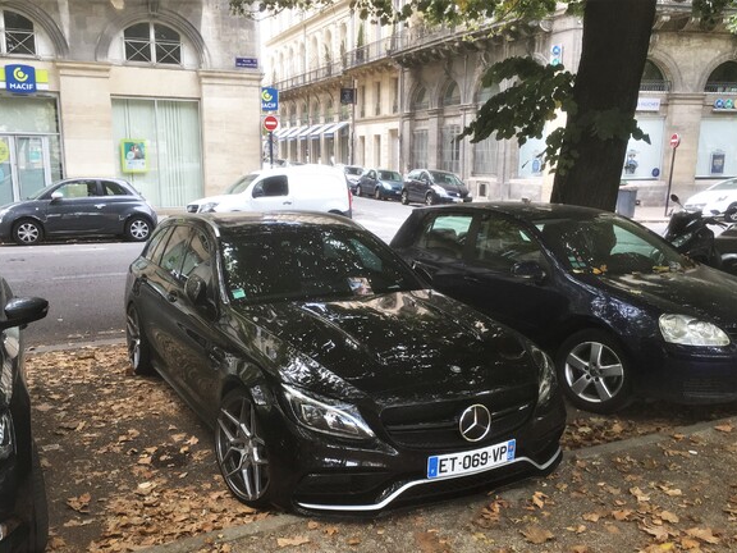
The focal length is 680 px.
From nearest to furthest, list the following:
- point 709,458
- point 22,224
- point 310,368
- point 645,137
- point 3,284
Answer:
point 310,368, point 709,458, point 3,284, point 645,137, point 22,224

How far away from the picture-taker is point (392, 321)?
13.5ft

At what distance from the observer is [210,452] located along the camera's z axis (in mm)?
4420

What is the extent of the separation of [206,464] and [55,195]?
1278cm

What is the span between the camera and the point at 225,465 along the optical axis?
3866 mm

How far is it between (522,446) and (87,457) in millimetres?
2748

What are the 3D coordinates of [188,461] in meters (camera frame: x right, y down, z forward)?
(-1.14, 1.17, 4.29)

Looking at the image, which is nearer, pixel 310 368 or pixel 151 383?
pixel 310 368

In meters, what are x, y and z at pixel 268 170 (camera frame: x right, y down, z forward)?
(-2.47, -2.60, 16.67)

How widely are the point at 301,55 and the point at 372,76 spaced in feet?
59.1

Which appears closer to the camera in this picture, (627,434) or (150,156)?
(627,434)

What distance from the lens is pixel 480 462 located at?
3.45 metres

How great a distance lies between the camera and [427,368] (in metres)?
3.58

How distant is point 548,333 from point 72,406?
377 centimetres

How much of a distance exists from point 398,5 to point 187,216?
3729cm

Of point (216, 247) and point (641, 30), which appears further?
point (641, 30)

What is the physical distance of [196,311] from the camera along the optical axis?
444cm

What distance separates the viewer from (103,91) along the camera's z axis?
2100 centimetres

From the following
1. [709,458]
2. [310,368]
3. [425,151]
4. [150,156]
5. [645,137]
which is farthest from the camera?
[425,151]

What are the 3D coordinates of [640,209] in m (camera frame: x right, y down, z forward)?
(10.76, -2.66, 27.04)

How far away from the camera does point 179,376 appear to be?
4.73 meters

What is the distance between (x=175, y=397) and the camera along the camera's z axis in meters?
5.43

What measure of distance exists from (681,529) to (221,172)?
2104 cm
